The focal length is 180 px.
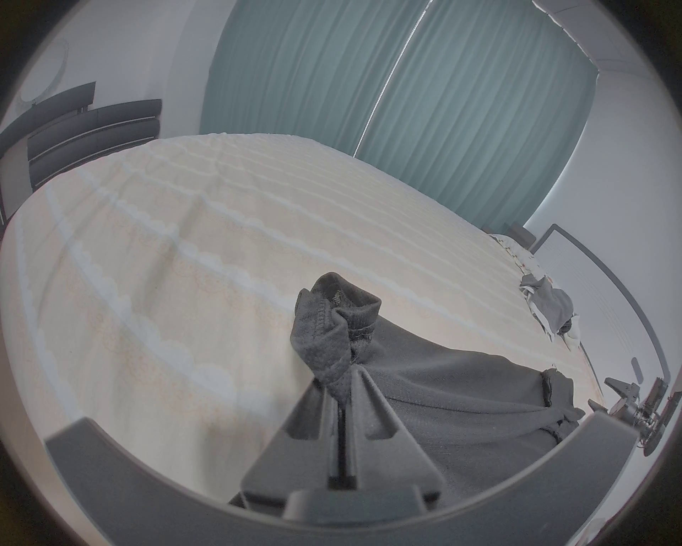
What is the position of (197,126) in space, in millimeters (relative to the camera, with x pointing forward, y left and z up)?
(1251, 1444, 1485)

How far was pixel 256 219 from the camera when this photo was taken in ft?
0.670

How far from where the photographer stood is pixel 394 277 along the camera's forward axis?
0.229 meters

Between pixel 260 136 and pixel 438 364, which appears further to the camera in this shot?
pixel 260 136

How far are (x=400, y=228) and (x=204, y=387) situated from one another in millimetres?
387

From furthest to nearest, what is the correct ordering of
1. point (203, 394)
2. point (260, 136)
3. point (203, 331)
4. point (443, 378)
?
point (260, 136), point (443, 378), point (203, 331), point (203, 394)

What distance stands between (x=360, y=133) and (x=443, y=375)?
1.588 metres

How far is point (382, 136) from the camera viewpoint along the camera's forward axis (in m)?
1.195

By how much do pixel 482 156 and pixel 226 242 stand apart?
1.776 meters

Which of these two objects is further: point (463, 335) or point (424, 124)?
point (424, 124)

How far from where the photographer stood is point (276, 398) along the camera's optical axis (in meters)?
0.093

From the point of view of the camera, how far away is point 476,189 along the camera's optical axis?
1.244m

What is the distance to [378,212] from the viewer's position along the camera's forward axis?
379 mm

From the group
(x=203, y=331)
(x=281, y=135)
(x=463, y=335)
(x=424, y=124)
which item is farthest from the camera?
(x=424, y=124)

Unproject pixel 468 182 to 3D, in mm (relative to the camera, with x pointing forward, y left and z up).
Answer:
(1235, -1050, 743)

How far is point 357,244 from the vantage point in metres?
0.250

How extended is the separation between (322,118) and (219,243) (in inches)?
61.77

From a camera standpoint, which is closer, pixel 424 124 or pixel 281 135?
pixel 281 135

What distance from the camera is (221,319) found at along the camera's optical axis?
11.1 cm

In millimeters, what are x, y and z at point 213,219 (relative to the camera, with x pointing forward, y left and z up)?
(176, 141, 60)

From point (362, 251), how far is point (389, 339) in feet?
0.419

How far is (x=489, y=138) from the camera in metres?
0.973

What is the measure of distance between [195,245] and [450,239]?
0.573 metres
